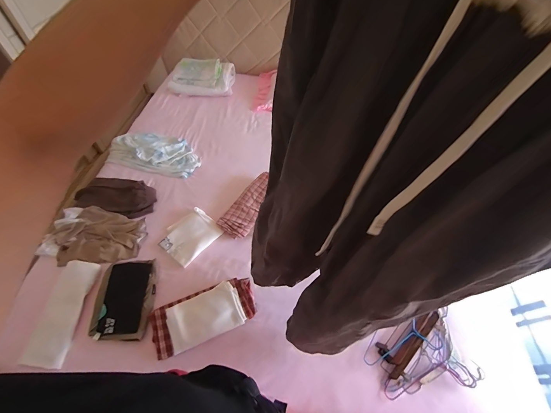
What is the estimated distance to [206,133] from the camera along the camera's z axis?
1.478 metres

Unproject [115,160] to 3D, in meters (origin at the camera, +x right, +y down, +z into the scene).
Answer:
(-0.826, -0.239, 1.311)

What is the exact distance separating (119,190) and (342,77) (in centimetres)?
122.3

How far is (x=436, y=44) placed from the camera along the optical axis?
195 millimetres

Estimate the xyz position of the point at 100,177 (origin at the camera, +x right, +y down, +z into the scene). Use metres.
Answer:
(-0.867, -0.143, 1.255)

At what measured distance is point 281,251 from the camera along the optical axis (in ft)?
2.078

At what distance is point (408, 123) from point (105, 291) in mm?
1073

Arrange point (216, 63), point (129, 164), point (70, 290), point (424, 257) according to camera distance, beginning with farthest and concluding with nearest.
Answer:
1. point (216, 63)
2. point (129, 164)
3. point (70, 290)
4. point (424, 257)

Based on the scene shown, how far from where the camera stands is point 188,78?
1.618 meters

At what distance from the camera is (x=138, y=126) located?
151.2cm

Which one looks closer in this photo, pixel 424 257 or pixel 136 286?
pixel 424 257

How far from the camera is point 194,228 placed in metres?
1.109

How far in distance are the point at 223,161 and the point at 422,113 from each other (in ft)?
3.942

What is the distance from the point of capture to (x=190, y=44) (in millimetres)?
1776

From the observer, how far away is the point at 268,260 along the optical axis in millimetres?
684

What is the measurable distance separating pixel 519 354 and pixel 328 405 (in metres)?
1.150

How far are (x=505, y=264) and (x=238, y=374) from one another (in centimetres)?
42.3

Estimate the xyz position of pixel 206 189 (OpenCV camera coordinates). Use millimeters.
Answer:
(-353, -86, 1291)

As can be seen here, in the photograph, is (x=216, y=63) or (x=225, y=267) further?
(x=216, y=63)

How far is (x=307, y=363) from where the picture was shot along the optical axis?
863mm

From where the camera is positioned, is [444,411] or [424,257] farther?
[444,411]

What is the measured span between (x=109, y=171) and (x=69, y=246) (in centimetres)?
42.8

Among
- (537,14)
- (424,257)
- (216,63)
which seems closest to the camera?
(537,14)
